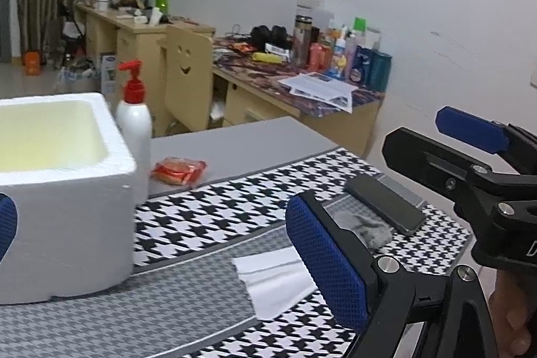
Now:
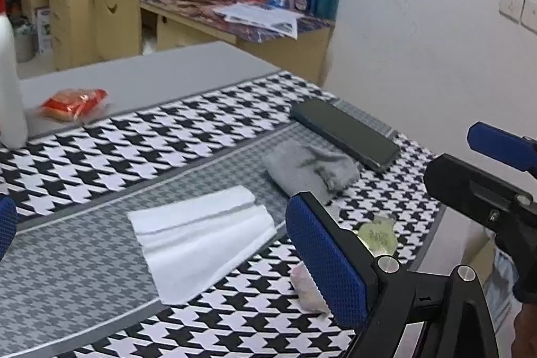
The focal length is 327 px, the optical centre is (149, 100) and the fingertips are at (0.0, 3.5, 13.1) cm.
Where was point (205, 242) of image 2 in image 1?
[285, 281]
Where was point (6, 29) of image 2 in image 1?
[147, 115]
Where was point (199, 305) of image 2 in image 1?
[280, 321]
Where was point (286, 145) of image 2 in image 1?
[341, 213]
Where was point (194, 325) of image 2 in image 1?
[277, 334]
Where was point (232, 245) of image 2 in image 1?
[302, 283]
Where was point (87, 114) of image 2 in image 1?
[194, 181]
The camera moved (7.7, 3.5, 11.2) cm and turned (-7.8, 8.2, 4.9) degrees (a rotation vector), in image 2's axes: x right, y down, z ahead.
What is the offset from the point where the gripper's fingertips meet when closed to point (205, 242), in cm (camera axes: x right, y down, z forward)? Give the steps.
Match in image 1: (285, 281)
Lens distortion: too large to triangulate
Estimated depth: about 23.0 cm
Right of the camera: about 4.2 cm
Down from the camera: about 10.9 cm
From the fingertips = (right, down, depth) - fingertips = (4.2, 10.9, 23.0) - (0.0, 3.5, 13.1) = (4.2, 7.4, 9.9) cm
Between the fingers? no
